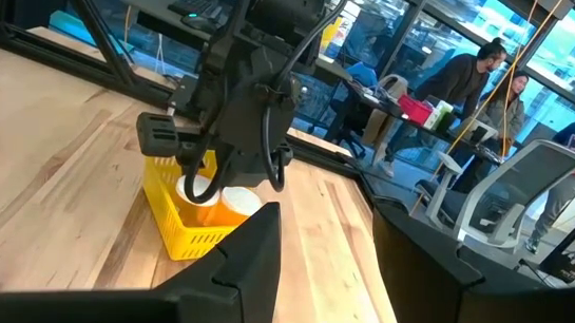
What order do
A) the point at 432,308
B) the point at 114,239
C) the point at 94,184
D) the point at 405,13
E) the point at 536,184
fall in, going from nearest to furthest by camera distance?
the point at 432,308
the point at 114,239
the point at 94,184
the point at 536,184
the point at 405,13

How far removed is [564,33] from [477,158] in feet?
6.708

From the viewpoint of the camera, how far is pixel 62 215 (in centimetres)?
34.1

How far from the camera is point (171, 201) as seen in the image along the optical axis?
353 mm

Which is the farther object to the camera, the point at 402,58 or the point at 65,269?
the point at 402,58

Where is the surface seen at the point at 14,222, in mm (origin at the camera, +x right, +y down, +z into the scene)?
(-245, 54, 313)

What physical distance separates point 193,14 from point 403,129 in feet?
8.607

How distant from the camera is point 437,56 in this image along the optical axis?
3498mm

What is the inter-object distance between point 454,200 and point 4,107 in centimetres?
203.1

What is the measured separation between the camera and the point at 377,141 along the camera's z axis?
351.3 centimetres

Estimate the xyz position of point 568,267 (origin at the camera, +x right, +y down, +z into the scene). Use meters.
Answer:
(2.333, 0.883, 2.728)

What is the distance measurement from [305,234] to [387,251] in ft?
1.366

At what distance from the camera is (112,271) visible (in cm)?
31.2

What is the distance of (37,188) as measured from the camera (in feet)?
1.169

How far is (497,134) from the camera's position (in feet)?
9.491

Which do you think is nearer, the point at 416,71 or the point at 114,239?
the point at 114,239

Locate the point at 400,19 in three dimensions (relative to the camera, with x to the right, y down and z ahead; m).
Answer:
(1.138, -1.429, 3.357)

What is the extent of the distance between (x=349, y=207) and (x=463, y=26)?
3.537 m

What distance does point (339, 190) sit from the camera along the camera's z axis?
0.683m

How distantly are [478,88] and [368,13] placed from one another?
1294 millimetres

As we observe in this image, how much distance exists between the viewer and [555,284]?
2663 millimetres

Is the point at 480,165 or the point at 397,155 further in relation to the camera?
the point at 397,155

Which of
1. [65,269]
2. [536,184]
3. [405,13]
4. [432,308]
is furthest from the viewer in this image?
[405,13]
